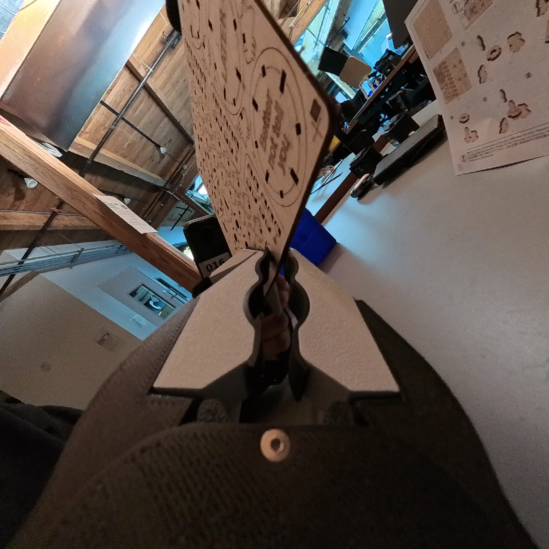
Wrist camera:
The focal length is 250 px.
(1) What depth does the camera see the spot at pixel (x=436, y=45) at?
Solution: About 23.6 cm.
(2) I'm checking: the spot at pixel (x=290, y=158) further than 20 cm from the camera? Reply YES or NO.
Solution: NO
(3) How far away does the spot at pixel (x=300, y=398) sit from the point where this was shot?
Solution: The depth is 25.8 cm.
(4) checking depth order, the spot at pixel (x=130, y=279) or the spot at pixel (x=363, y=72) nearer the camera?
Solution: The spot at pixel (x=363, y=72), it seems.
